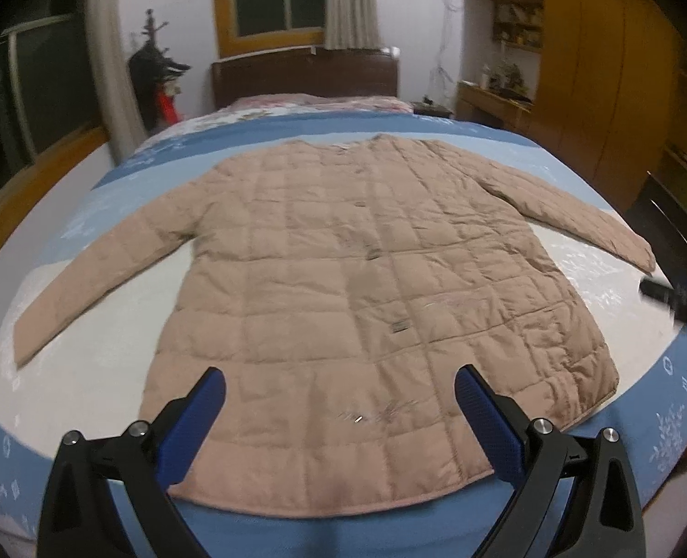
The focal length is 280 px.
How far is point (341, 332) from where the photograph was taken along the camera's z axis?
25.1cm

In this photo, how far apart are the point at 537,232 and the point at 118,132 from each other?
2.295 meters

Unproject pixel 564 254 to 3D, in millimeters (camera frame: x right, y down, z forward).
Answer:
(347, -42, 344)

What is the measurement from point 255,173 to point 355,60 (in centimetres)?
259.6

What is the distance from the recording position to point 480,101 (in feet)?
7.034

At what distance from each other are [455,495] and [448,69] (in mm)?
3414

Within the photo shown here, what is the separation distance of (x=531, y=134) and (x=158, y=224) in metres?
2.419

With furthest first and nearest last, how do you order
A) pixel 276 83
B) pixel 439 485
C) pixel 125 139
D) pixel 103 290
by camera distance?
pixel 276 83 → pixel 125 139 → pixel 103 290 → pixel 439 485

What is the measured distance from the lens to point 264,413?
7.74 inches

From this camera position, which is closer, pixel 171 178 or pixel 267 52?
pixel 171 178

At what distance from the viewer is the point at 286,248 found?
32.2 centimetres

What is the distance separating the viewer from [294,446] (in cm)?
18.0

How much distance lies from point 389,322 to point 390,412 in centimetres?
8.5

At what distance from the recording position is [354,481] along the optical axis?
161mm

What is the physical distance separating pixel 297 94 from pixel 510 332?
108.34 inches

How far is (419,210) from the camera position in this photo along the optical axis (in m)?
0.374

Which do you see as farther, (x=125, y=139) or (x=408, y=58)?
(x=408, y=58)

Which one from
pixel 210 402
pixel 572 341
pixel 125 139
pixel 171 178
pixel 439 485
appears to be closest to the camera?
pixel 210 402

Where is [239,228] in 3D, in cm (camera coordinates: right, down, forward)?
(-13.3, -6.4, 34.0)

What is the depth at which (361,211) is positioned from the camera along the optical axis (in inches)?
14.63

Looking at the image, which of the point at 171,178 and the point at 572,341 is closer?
the point at 572,341

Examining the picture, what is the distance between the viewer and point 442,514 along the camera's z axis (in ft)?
0.476

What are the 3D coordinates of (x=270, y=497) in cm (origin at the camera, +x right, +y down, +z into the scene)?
(-5.2, 15.5, 15.3)
